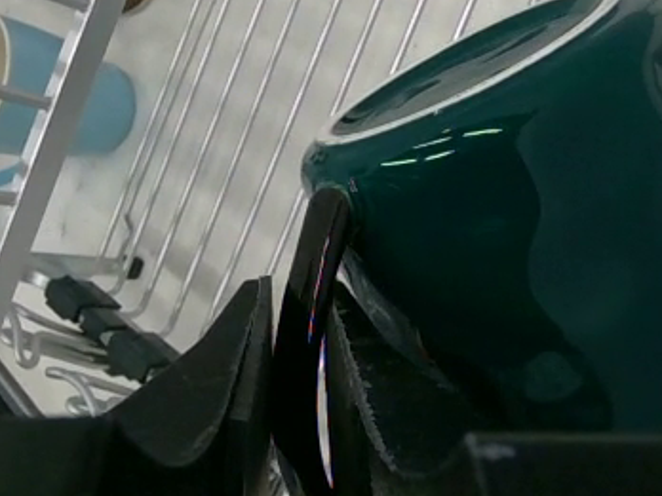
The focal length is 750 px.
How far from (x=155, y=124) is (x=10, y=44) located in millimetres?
109

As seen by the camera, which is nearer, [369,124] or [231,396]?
[231,396]

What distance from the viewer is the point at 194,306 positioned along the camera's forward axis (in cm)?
44.9

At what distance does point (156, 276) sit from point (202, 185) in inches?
2.57

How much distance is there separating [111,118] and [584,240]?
1.340 feet

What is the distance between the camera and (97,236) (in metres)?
0.511

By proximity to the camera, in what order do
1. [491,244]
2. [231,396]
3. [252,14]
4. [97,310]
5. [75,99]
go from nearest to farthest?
[231,396] < [491,244] < [75,99] < [97,310] < [252,14]

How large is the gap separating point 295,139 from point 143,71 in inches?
5.93

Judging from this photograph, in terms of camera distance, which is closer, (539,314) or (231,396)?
(231,396)

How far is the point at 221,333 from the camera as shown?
106 mm

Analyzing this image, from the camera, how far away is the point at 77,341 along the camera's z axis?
36.1 centimetres

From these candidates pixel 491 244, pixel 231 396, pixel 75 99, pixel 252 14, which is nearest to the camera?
pixel 231 396

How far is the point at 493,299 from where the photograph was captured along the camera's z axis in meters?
0.125

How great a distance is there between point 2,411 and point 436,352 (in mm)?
482

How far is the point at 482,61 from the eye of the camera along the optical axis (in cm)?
13.2

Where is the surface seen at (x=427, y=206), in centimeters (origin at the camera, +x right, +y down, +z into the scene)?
(1.5, -0.7, 12.2)

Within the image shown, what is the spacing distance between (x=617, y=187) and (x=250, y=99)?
0.341 metres

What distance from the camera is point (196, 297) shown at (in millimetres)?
448

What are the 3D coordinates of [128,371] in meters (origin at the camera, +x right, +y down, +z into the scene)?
(-0.094, 0.057, 0.349)

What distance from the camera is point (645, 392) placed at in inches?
5.05

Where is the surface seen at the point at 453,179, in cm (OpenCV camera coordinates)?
(1.9, -1.1, 11.9)

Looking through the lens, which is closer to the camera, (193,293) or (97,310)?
(97,310)

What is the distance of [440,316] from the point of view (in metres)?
0.128
